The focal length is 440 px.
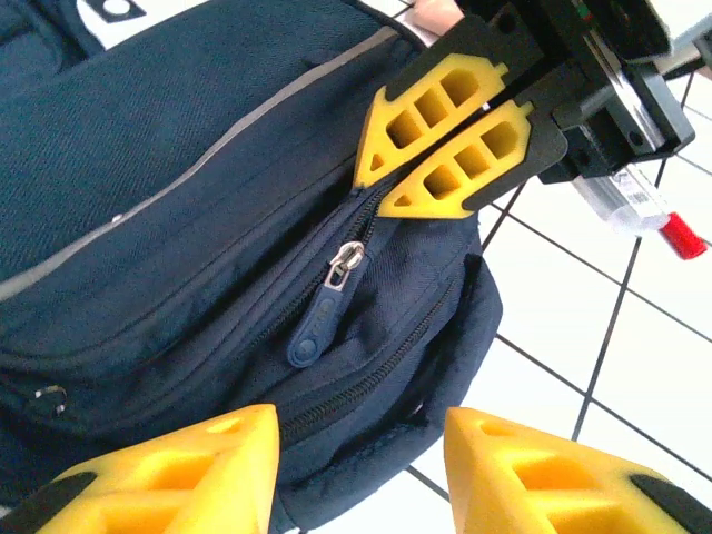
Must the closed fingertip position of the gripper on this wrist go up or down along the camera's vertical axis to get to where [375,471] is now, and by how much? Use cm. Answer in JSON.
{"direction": "down", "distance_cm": 4.2}

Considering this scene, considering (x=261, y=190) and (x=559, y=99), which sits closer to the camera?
(x=559, y=99)

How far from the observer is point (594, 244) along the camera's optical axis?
335 millimetres

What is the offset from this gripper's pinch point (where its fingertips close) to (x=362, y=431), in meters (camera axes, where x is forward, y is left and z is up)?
(0.080, -0.002, -0.030)

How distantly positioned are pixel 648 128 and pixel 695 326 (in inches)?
9.17

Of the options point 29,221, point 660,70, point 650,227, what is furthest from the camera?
point 650,227

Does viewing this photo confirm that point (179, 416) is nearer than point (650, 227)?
Yes

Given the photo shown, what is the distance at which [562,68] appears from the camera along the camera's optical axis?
139 millimetres

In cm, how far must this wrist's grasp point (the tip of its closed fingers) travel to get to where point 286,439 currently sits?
6.5

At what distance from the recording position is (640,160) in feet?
0.528

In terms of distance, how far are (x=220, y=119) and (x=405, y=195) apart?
4.32 inches

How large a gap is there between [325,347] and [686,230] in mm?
337

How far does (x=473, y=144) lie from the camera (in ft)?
0.492

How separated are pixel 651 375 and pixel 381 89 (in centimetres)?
25.9

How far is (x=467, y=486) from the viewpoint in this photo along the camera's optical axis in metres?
0.078

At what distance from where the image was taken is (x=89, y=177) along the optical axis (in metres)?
0.188

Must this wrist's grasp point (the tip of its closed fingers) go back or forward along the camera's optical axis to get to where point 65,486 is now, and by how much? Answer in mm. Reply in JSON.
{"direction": "back", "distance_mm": 33}

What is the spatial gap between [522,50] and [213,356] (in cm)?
14.3

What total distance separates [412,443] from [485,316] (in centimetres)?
7.0

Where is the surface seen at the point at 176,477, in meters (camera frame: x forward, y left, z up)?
(0.073, 0.030, -0.035)

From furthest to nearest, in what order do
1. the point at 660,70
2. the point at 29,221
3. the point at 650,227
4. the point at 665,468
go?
the point at 650,227, the point at 665,468, the point at 29,221, the point at 660,70

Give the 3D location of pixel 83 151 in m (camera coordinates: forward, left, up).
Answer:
(0.194, 0.120, 0.052)

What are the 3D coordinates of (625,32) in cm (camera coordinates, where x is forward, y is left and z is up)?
(13.4, -8.3, 7.3)

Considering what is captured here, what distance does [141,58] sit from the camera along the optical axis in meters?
0.225

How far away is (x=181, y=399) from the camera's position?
0.493 feet

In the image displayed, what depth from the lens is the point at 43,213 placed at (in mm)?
175

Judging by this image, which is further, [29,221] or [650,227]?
[650,227]
